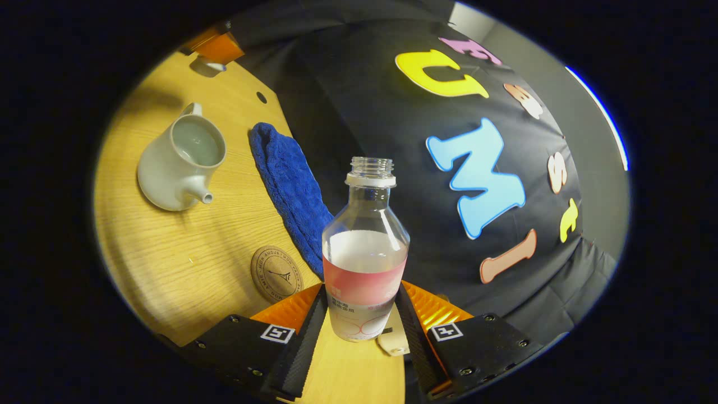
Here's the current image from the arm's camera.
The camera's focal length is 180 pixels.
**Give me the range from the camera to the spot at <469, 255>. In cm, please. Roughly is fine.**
49

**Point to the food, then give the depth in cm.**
No food visible.

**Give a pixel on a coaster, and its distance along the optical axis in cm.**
<276, 274>, 18cm

